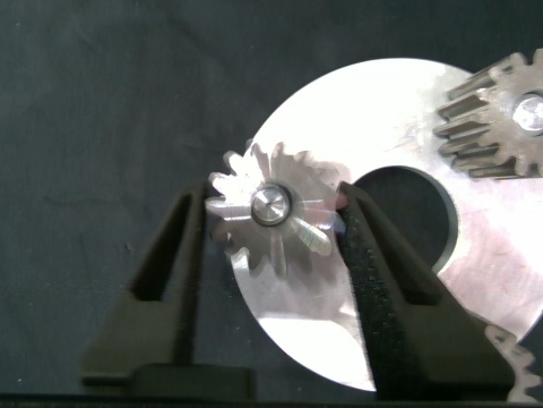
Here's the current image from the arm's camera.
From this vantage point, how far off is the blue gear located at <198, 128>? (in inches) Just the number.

Blue gear not visible.

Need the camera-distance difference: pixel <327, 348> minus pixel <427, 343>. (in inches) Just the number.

3.3

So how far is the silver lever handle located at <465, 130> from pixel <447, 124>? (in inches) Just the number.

Not in frame.

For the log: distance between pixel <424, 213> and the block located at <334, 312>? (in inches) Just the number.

Not found.

